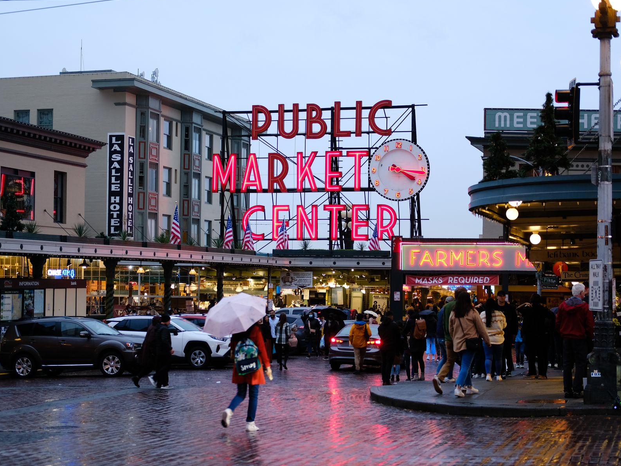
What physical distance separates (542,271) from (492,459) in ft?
73.0

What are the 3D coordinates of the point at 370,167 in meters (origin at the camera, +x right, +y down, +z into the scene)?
(3.82, -4.19, 54.80)

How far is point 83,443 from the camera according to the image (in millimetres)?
11129

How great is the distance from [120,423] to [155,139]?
1735 inches

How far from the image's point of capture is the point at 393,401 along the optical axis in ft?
51.2

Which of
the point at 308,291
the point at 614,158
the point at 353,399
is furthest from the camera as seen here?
the point at 308,291

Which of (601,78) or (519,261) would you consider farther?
(519,261)

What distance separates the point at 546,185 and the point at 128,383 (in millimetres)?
10769

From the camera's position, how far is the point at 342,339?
25967 millimetres

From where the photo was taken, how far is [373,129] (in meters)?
55.7

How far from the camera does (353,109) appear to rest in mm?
56550

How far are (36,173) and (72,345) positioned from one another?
16.2 metres

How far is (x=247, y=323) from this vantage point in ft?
39.0

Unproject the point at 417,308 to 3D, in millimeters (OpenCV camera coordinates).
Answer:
(3155, 2225, 25319)

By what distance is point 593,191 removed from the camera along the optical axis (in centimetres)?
1832

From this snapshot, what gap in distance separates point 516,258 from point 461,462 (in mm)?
31457

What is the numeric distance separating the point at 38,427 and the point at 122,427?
1.28 meters

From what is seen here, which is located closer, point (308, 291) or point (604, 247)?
point (604, 247)

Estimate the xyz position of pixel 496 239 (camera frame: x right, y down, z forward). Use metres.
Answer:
(8.79, 0.32, 40.58)

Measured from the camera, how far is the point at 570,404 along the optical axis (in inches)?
546

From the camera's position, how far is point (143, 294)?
49377 millimetres

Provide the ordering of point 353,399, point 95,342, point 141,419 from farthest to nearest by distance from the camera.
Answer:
point 95,342
point 353,399
point 141,419

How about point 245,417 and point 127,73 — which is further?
point 127,73
